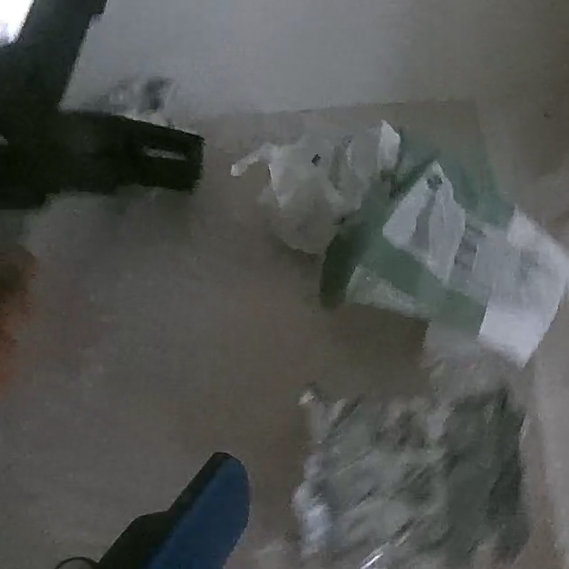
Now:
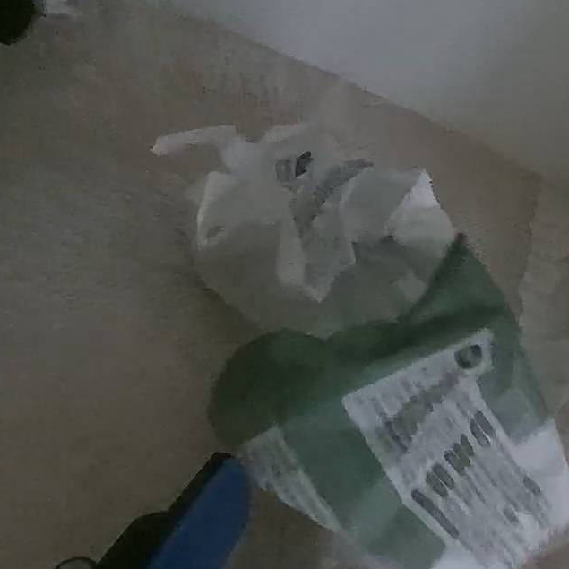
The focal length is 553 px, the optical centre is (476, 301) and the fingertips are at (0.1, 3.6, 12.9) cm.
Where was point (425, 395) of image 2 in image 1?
[423, 212]
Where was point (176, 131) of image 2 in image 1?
[240, 159]
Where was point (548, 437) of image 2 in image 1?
[523, 221]
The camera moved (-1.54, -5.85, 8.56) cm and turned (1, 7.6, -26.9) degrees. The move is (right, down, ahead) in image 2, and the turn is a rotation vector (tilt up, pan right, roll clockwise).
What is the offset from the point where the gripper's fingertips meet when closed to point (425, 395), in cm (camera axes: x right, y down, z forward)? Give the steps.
Same point in image 1: (423, 212)
Lens distortion: small
Corrected for the turn = (423, 212) rotated by (-1, -7.6, 26.9) degrees = (395, 189)
Parallax in y = 189 - 395 = -206 px
Pixels from centre = 189 - 301 = -112 px
Depth = (focal length * move down - pixels from centre * move ahead) / parallax = (553 * (-5.85) - (-112) * 8.56) / (-206) = (-3235.05 - (-958.72)) / (-206) = -2276.33 / (-206) = 11.1 cm
Right of the camera = (x - centre x) * depth / focal length = (425 - 476) * 11.1 / 553 = -1.0 cm
Down from the camera = (y - centre y) * depth / focal length = (395 - 301) * 11.1 / 553 = 1.9 cm
From the fingertips = (right, down, depth) - fingertips = (-1.0, 1.9, 11.1) - (0.1, 3.6, 12.9) = (-1.1, -1.7, -1.8) cm
Between the fingers? no
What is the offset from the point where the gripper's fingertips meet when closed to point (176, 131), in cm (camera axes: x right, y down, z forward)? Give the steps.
Same point in image 1: (240, 159)
Lens distortion: too large to triangulate
Depth by eye: about 16.7 cm
Right of the camera: about -10.5 cm
Down from the camera: about -6.0 cm
From the fingertips = (right, down, depth) - fingertips = (-10.5, -6.0, 16.7) - (0.1, 3.6, 12.9) = (-10.6, -9.6, 3.8) cm
Between the fingers? no
